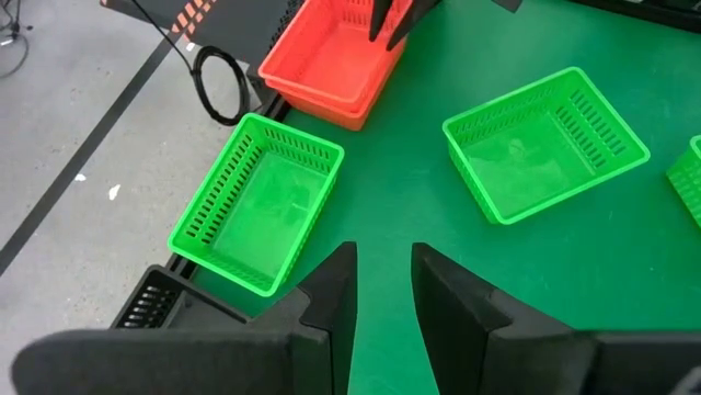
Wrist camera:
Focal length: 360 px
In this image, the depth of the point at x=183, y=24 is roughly 1.569 m.
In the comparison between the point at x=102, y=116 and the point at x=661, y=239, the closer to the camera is the point at x=661, y=239.
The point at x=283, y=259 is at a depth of 0.356 m.
